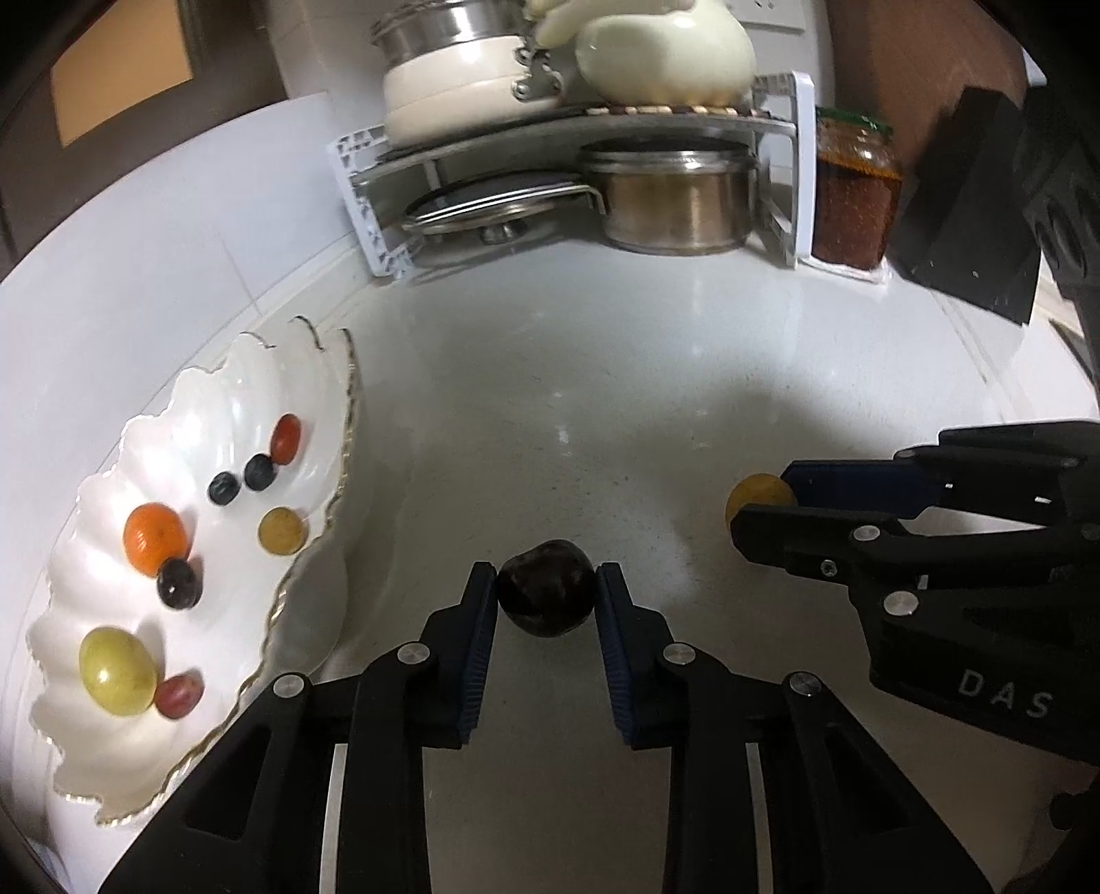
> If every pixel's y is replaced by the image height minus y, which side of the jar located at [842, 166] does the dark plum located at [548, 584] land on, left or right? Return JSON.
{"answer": "left"}
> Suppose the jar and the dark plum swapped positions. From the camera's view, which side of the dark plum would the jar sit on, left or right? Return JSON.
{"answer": "left"}
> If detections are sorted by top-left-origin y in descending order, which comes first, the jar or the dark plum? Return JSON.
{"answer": "the dark plum"}
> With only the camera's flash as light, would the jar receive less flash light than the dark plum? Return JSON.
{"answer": "yes"}
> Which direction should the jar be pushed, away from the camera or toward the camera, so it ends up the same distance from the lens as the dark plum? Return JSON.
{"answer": "toward the camera"}
